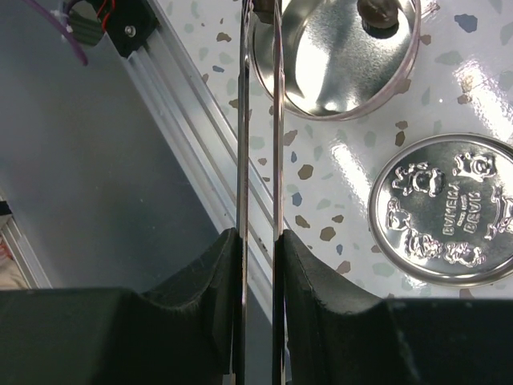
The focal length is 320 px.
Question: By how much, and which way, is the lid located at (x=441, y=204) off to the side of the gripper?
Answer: 0.163 metres right

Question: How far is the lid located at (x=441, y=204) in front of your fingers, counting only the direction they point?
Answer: 0.096 metres

